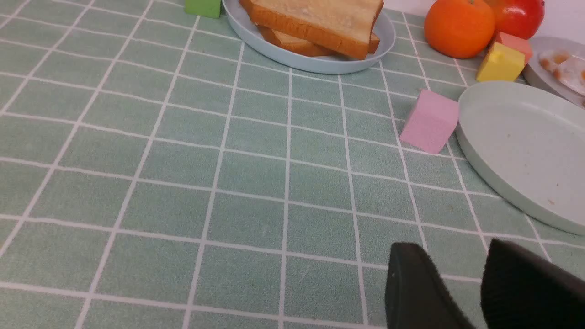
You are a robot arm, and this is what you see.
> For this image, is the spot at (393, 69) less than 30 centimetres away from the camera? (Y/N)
N
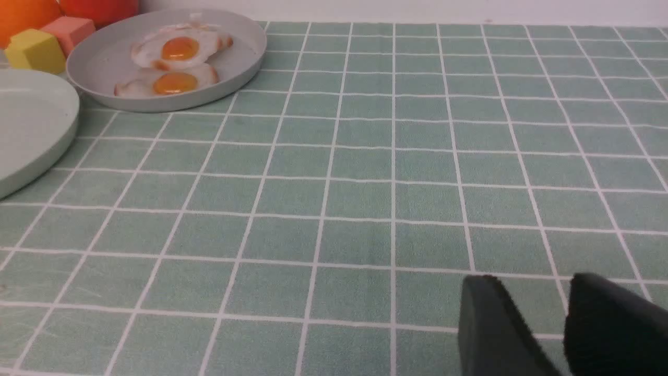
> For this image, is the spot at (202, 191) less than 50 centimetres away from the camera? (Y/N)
Y
